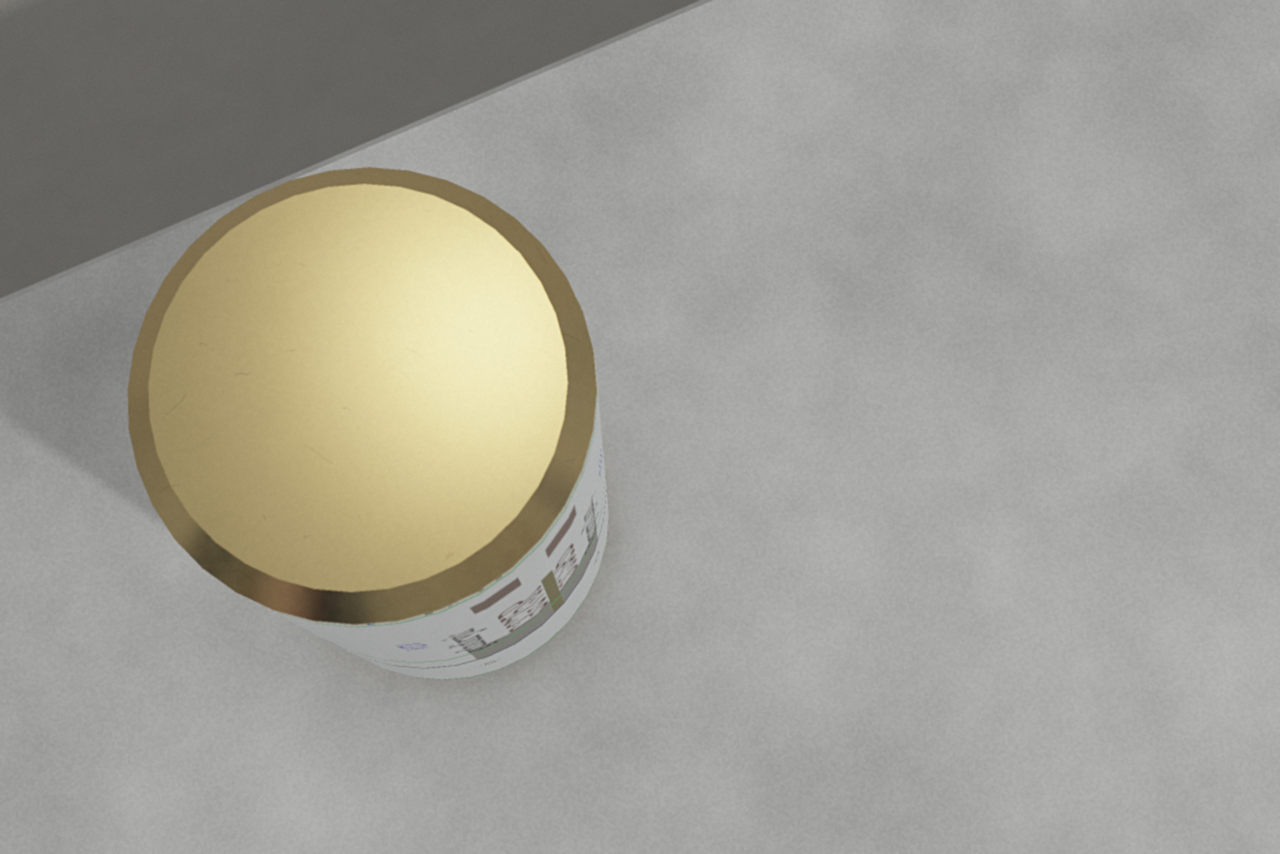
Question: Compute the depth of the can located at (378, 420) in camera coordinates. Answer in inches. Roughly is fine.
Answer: about 10 inches

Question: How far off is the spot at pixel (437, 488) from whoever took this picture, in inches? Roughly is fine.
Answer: about 10 inches

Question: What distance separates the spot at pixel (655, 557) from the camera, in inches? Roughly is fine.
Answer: about 14 inches

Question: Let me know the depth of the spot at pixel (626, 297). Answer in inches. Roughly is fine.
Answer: about 15 inches

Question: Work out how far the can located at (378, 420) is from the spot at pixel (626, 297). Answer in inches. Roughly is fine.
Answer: about 5 inches

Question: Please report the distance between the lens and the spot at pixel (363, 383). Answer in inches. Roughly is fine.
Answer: about 10 inches

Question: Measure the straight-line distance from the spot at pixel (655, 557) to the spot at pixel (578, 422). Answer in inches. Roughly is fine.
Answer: about 5 inches

